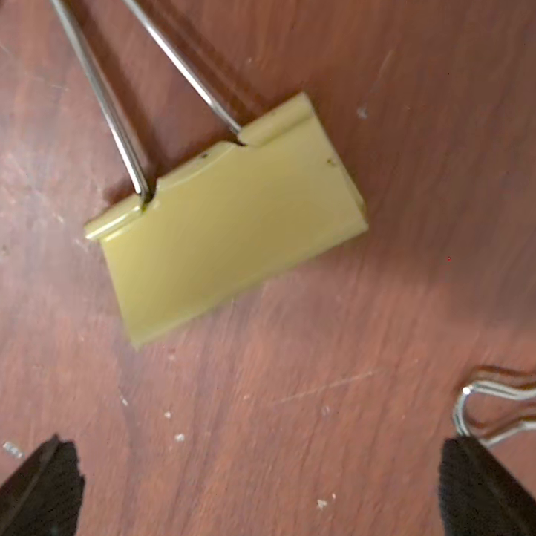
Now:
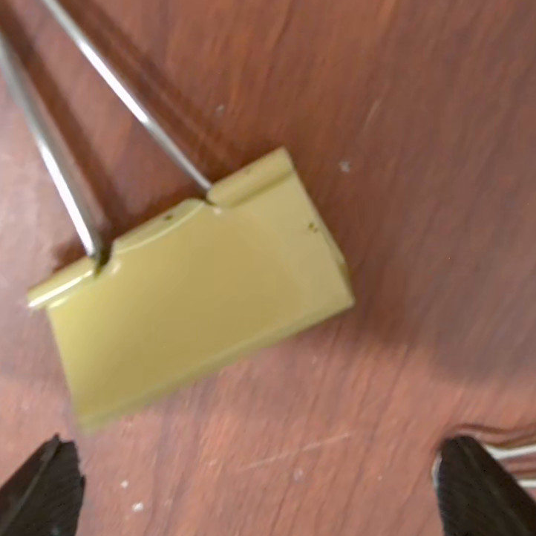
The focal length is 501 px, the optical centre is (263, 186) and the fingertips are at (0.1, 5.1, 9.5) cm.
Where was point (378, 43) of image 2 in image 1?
out of view
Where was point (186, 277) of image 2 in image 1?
[220, 210]
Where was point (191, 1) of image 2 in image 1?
out of view
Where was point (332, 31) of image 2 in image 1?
out of view
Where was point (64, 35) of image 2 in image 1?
out of view
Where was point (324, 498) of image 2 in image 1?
[350, 436]
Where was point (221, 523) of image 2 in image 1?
[255, 457]
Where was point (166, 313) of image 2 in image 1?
[203, 242]
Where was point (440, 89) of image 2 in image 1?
[448, 39]
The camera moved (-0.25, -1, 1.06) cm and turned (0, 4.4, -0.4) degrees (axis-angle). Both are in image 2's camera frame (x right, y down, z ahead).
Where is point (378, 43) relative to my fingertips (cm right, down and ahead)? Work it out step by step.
Match in image 1: out of view, so can't triangulate
Estimated depth ≈ 8.1 cm
Right of the camera = (x - centre x) · depth / focal length = (378 - 263) · 8.1 / 501 = 1.9 cm
Down from the camera = (y - centre y) · depth / focal length = (43 - 186) · 8.1 / 501 = -2.3 cm
Offset = (right, down, depth) - fingertips = (1.9, -2.3, 8.1) - (0.1, 5.1, 9.5) = (1.8, -7.4, -1.4) cm
Is that point where the fingertips would close? no
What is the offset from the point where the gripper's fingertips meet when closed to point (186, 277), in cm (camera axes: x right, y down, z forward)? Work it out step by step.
Match in image 1: (220, 210)
Lens distortion: small
With the camera's turn undone = (220, 210) rotated by (0, -4.4, 0.4) degrees = (181, 210)
Shift in y = 210 - 277 = -67 px
Pixels from centre = 210 - 186 = 24 px
Depth = (focal length · move down - pixels from centre · move ahead) / shift = (501 · (-1) - 24 · 1.06) / (-67) = (-501 - 25.44) / (-67) = -526.44 / (-67) = 7.9 cm
Right of the camera = (x - centre x) · depth / focal length = (186 - 263) · 7.9 / 501 = -1.2 cm
Down from the camera = (y - centre y) · depth / focal length = (277 - 186) · 7.9 / 501 = 1.4 cm
Offset = (right, down, depth) - fingertips = (-1.2, 1.4, 7.9) - (0.1, 5.1, 9.5) = (-1.3, -3.7, -1.6) cm
Is that point where the fingertips would close? no
